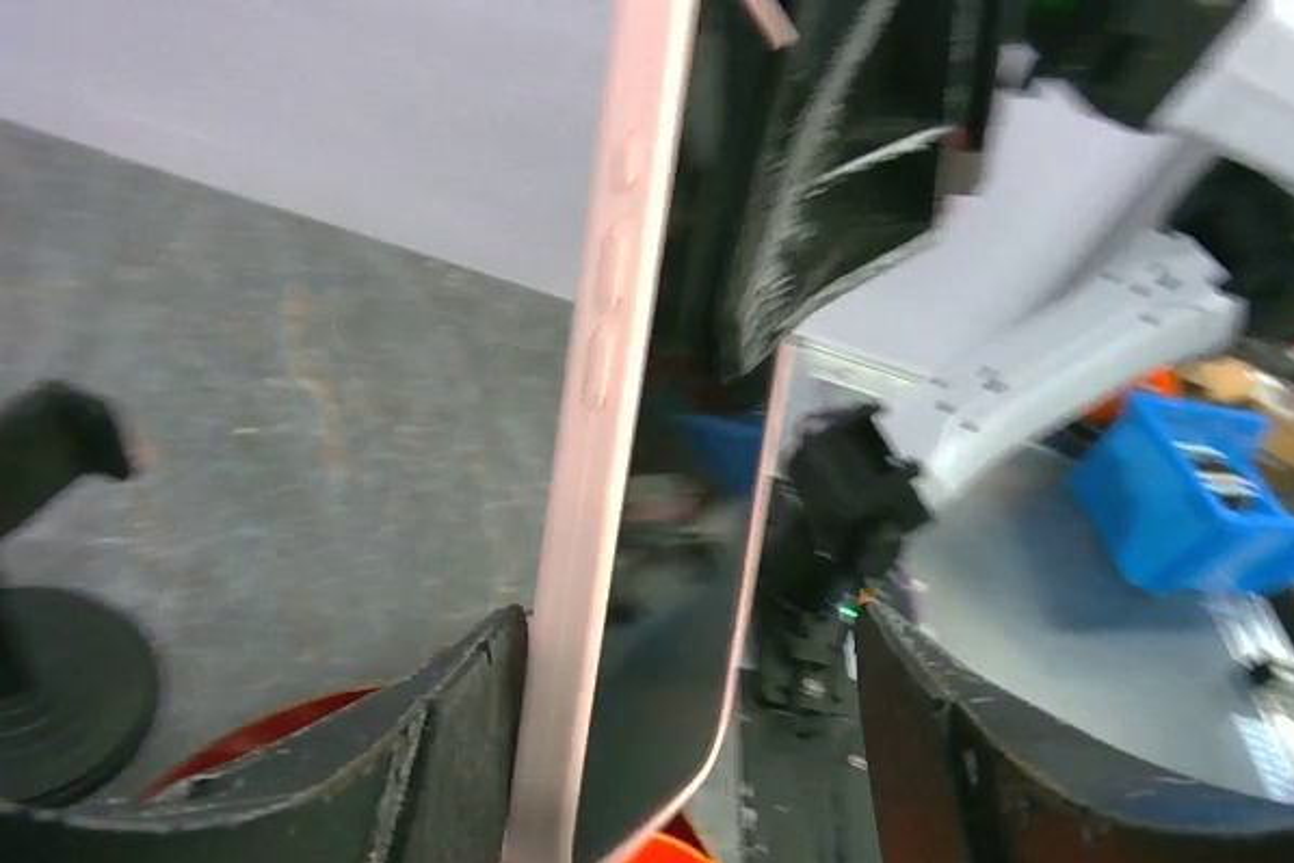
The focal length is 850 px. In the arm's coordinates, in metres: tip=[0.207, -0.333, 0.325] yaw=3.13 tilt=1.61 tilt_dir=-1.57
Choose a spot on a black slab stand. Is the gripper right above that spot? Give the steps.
Black slab stand: pixel (78, 671)
Where the gripper would land: (681, 650)
Gap right in the picture ≈ -0.197 m
Gap up in the picture ≈ 0.120 m (measured parallel to the ground, though from here the point appears below the landing spot)
Picture right, in the arm's axes = (cos(yaw), sin(yaw)) = (cos(3.13), sin(3.13)) = (-1.000, 0.012)
Picture up, in the arm's axes = (-sin(yaw), cos(yaw)) = (-0.012, -1.000)
Move = gap right × picture right + gap up × picture up = -0.197 × (-1.000, 0.012) + 0.120 × (-0.012, -1.000) = (0.196, -0.122) m
New position = tip + move = (0.207, -0.333) + (0.196, -0.122) = (0.403, -0.455) m
Distance to move = √(0.196² + (-0.122)²) = 0.231 m
Lined up (within 0.02 m)? 0.231 ≥ 0.02, so no
